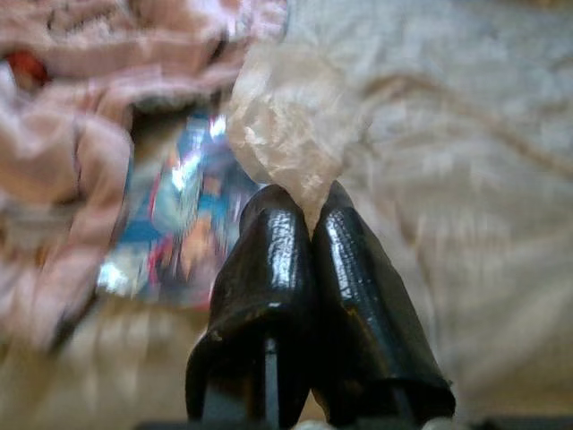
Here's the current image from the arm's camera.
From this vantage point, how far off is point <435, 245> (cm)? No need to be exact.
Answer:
approx. 28 centimeters
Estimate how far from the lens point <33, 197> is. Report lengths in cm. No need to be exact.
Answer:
approx. 27 centimeters
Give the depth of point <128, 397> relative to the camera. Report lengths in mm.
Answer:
approx. 207 millimeters
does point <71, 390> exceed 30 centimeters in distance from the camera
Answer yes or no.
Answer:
no
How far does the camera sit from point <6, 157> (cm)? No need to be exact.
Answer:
approx. 27 centimeters
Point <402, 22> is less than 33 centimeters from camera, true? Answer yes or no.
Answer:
no
